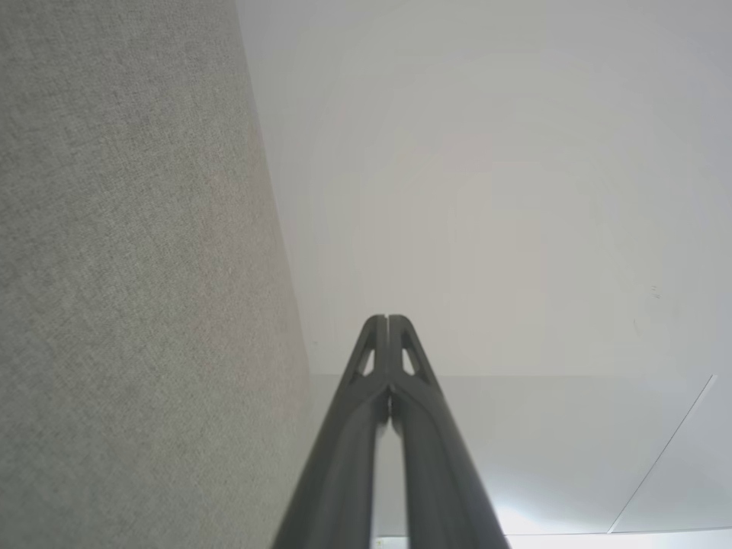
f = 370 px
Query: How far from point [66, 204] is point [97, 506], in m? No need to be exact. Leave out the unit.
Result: 0.13
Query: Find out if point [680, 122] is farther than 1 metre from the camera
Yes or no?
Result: no
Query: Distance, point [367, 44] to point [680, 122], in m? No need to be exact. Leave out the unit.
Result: 0.38
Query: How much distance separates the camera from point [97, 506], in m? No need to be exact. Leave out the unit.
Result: 0.16
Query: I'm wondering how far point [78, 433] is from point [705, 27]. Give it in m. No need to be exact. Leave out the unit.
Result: 0.64
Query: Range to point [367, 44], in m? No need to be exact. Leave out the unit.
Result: 0.41
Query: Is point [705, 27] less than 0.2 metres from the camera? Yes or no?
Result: no
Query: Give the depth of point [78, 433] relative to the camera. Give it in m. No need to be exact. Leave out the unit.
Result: 0.16
